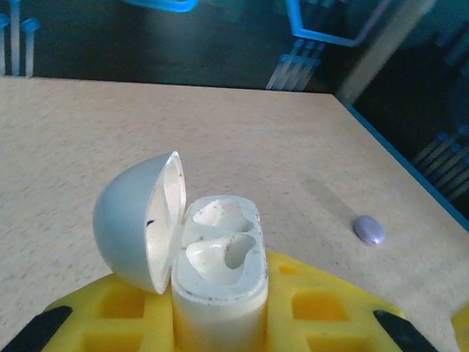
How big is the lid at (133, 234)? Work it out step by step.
Real span ≈ 2.8 cm
Endpoints: (123, 278), (151, 158)
Span in pixels = √((151 − 123)² + (278 − 158)²) = 123 px
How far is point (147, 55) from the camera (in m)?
0.585
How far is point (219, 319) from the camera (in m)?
0.061
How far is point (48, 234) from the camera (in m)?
0.350
